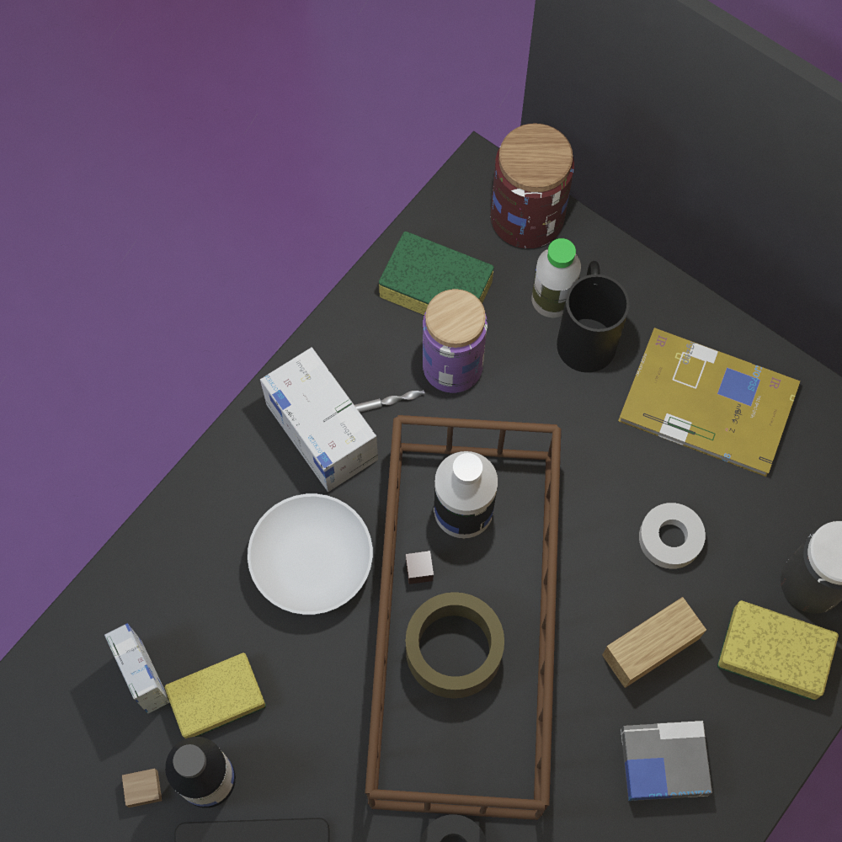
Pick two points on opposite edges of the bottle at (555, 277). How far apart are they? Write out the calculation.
Physical size ~ 4.5 cm
Opposite edges: (535, 273), (575, 281)
Apparent size = sqrt((575 - 535)**2 + (281 - 273)**2) = 41 px
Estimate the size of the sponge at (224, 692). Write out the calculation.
Physical size ~ 9.0 cm
Opposite edges: (174, 713), (255, 680)
Apparent size = sqrt((255 - 174)**2 + (713 - 680)**2) = 87 px
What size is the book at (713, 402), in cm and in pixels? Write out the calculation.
Physical size ~ 17.5 cm
Opposite edges: (636, 374), (783, 429)
Apparent size = sqrt((783 - 636)**2 + (429 - 374)**2) = 157 px
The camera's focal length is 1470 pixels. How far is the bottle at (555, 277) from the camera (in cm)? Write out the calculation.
Distance from the camera = focal length * physical size / apparent size = 1470 * 4.5 / 41 = 161.3 cm
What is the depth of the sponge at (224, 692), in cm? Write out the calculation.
Distance from the camera = focal length * physical size / apparent size = 1470 * 9.0 / 87 = 152.1 cm
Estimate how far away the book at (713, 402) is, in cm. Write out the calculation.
Distance from the camera = focal length * physical size / apparent size = 1470 * 17.5 / 157 = 163.9 cm
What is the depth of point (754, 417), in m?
1.666
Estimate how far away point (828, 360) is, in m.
1.955
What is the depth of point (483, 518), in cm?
158.0
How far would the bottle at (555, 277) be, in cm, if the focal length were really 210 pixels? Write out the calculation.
Distance from the camera = focal length * physical size / apparent size = 210 * 4.5 / 41 = 23.0 cm
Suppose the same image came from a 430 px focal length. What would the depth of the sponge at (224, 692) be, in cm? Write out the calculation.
Distance from the camera = focal length * physical size / apparent size = 430 * 9.0 / 87 = 44.5 cm
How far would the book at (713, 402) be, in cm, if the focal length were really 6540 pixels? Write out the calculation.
Distance from the camera = focal length * physical size / apparent size = 6540 * 17.5 / 157 = 729.0 cm
